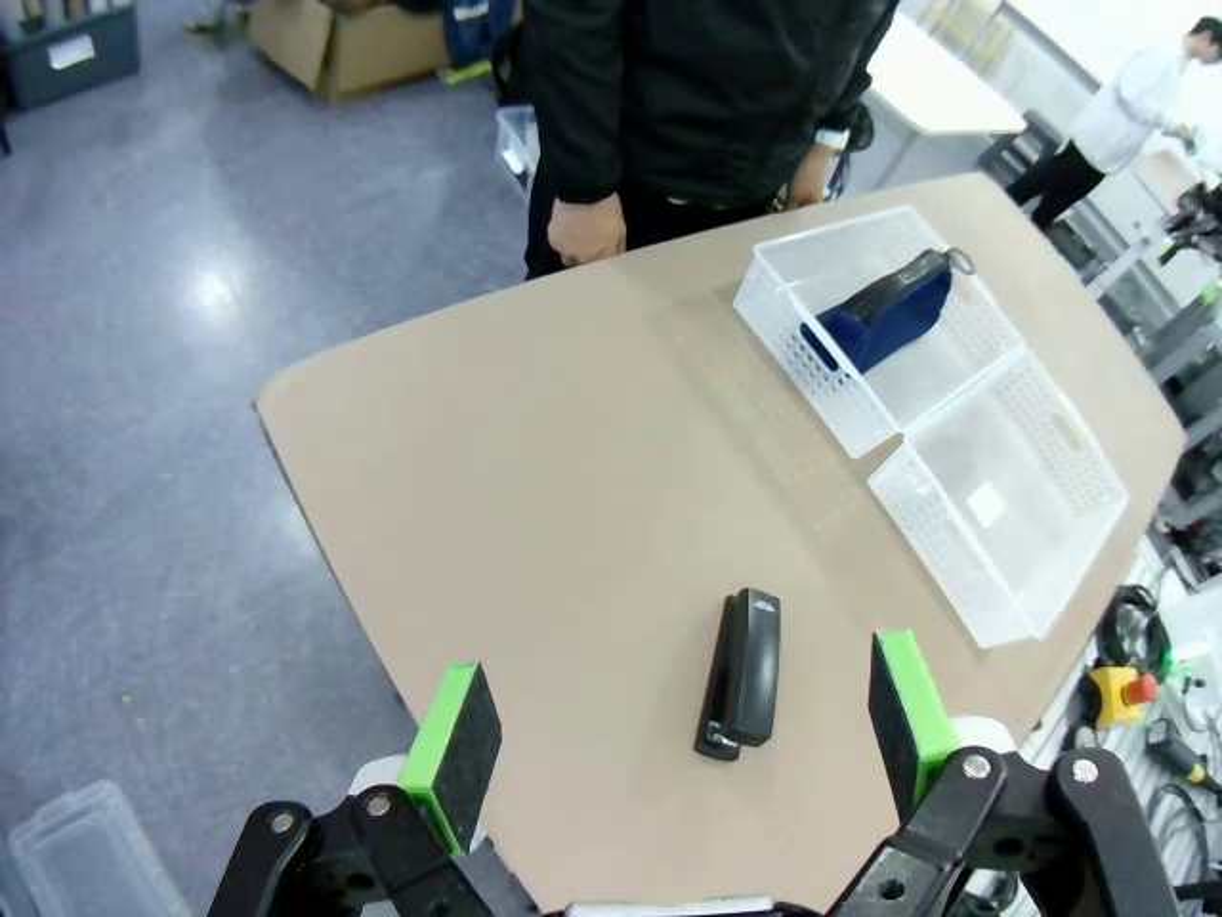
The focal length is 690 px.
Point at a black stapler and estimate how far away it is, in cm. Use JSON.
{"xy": [739, 696], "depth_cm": 42.3}
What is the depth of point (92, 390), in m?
1.266
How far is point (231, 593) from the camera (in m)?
1.184
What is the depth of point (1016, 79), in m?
2.661
